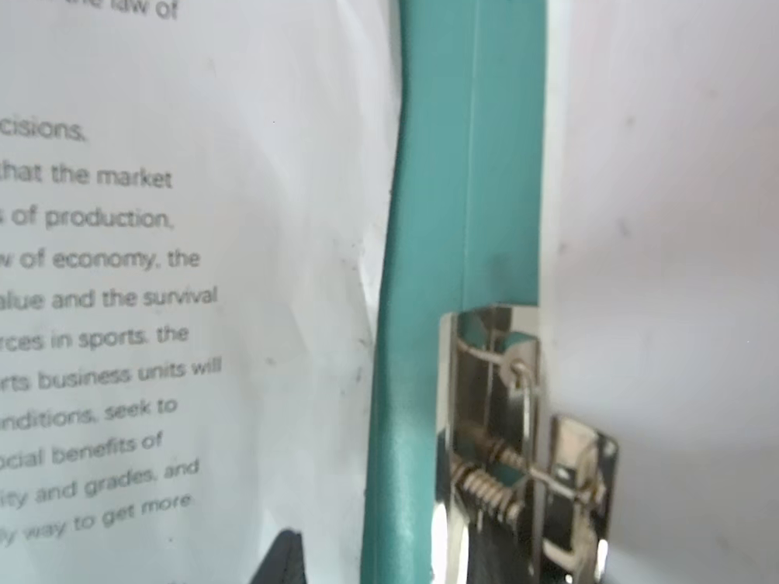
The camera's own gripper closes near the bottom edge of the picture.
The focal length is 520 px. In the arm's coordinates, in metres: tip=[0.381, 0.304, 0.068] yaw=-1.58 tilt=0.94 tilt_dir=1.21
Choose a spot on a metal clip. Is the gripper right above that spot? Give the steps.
Metal clip: at (522, 448)
Going straight down, the gripper lands at: (445, 514)
Error right in the picture ≈ 0.009 m
Error up in the picture ≈ 0.014 m
Picture right, in the arm's axes = (cos(yaw), sin(yaw)) = (cos(-1.58), sin(-1.58)) = (-0.009, -1.000)
Picture up, in the arm's axes = (-sin(yaw), cos(yaw)) = (1.000, -0.009)
Move = error right × picture right + error up × picture up = 0.009 × (-0.009, -1.000) + 0.014 × (1.000, -0.009) = (0.014, -0.009) m
Goal = tip + move = (0.381, 0.304) + (0.014, -0.009) = (0.395, 0.295) m
Distance to move = √(0.014² + (-0.009)²) = 0.017 m
Lined up (within 0.02 m)? 0.017 < 0.02, so yes
